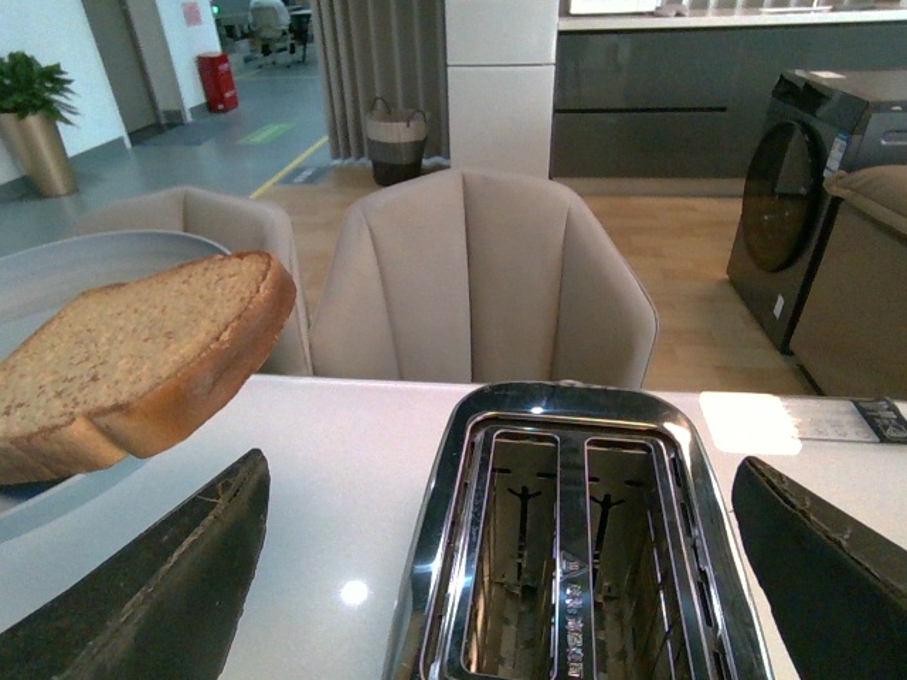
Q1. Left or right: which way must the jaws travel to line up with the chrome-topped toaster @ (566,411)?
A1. right

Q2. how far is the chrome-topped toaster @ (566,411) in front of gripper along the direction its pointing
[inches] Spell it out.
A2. eight inches

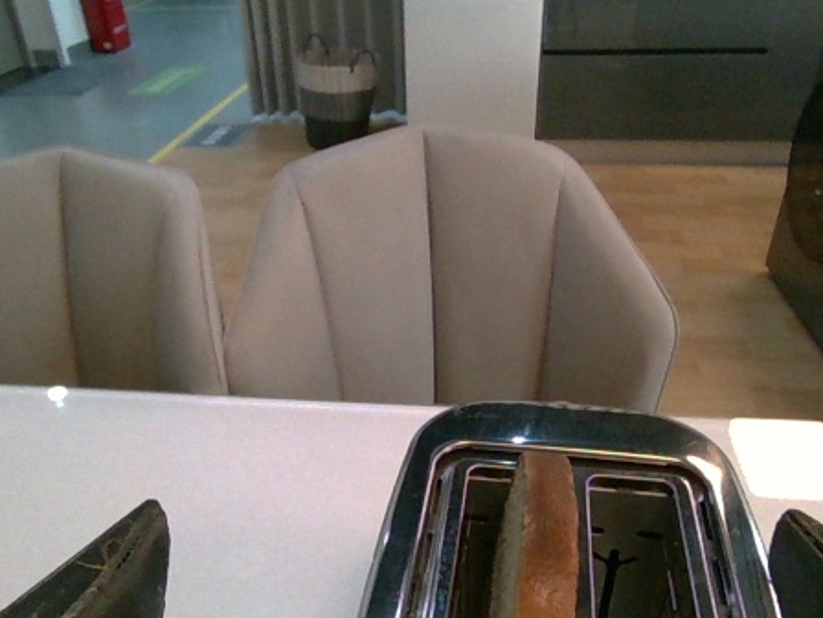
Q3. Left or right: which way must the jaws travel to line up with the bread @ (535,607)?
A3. right

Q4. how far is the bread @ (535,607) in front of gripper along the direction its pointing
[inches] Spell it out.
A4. three inches

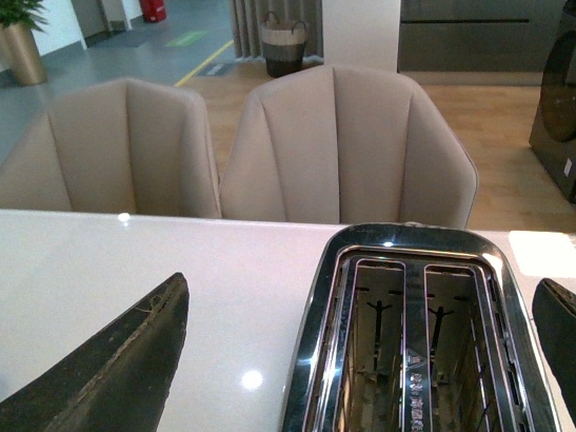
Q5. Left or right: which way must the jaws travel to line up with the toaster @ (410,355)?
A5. right

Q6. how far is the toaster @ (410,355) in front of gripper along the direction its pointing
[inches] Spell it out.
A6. four inches

